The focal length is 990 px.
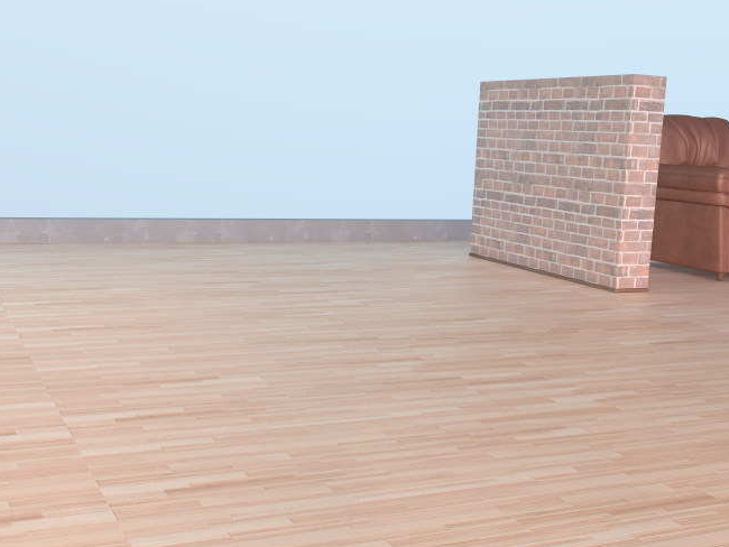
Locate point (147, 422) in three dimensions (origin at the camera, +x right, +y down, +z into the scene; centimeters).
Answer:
(-53, 37, 244)

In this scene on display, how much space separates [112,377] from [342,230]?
3904 millimetres

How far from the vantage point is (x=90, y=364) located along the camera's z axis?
2.99 metres

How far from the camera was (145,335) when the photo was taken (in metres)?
3.44

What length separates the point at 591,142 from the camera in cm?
506

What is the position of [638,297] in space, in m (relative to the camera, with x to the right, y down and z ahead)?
(1.32, 0.12, 4.78)

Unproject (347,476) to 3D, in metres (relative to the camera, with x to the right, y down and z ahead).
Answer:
(-0.04, 0.43, 2.11)

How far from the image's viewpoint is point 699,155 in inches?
241

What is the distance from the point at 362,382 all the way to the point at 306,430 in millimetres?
516

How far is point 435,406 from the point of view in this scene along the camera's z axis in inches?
106

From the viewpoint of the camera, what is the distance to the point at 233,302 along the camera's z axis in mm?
4170

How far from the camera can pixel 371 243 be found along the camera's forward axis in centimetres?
658

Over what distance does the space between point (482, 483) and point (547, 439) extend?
1.27 feet

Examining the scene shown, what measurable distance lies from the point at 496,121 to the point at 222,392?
11.7 feet

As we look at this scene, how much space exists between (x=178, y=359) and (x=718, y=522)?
5.74 feet

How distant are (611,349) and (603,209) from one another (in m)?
1.57

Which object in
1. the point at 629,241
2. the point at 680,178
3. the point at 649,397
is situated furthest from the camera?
the point at 680,178

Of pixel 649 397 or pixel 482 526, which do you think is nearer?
pixel 482 526

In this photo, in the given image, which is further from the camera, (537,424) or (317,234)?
(317,234)

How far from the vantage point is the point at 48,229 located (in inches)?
232

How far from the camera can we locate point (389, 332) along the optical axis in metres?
3.68

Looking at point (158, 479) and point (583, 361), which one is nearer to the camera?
point (158, 479)

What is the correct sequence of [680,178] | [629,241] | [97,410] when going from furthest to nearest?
[680,178] > [629,241] > [97,410]
